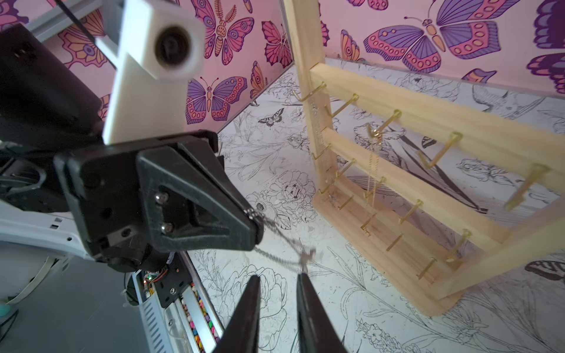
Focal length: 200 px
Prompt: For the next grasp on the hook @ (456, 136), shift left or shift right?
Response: Right

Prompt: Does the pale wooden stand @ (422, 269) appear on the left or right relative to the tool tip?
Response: Right

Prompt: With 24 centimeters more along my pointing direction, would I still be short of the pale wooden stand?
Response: No

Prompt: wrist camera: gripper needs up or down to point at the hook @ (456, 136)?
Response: Up

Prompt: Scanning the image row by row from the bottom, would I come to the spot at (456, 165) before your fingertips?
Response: No

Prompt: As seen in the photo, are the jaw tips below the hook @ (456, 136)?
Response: Yes

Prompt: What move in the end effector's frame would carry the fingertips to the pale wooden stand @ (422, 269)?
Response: Right 21.3 centimeters, down 16.1 centimeters and forward 14.2 centimeters

